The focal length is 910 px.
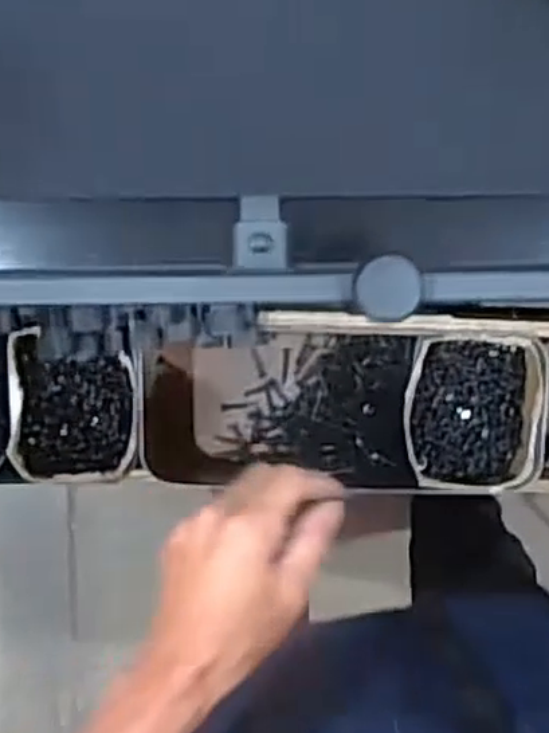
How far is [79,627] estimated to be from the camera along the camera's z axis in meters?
1.41

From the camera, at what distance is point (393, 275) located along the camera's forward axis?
0.42 m

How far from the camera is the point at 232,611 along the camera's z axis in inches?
19.03

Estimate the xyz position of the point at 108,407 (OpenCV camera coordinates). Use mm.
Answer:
(-135, 35, 744)

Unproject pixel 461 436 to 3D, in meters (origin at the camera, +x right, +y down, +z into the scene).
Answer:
(0.153, 0.059, 0.745)

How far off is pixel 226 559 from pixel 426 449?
29.9 centimetres

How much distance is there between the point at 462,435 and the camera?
2.446 ft

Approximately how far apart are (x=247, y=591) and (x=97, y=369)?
0.31 metres

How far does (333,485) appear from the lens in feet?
1.79

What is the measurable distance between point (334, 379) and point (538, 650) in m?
0.27

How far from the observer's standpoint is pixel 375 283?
1.385ft

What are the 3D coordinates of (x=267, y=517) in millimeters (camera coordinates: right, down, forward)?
(-3, 84, 501)

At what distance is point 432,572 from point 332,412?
421mm

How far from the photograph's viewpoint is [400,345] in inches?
28.95

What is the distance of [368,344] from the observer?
2.458 ft

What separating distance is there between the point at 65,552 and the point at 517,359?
0.91 meters

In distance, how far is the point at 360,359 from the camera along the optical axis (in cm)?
75.5
